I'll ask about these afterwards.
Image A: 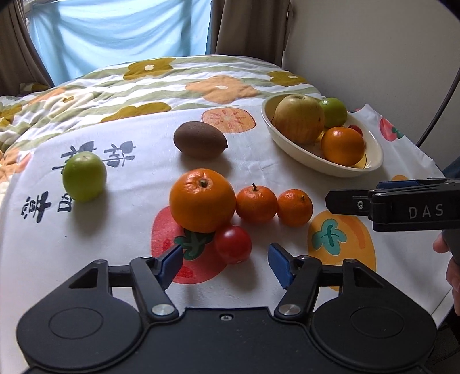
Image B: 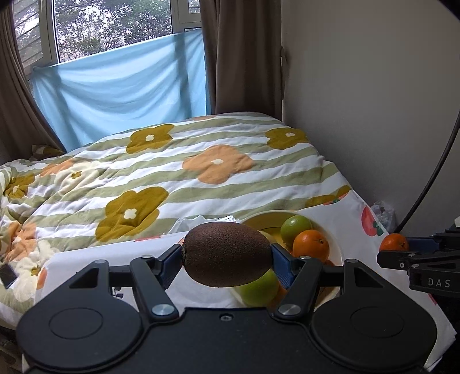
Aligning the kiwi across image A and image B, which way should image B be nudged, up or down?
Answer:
up
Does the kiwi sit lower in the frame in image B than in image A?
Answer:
yes
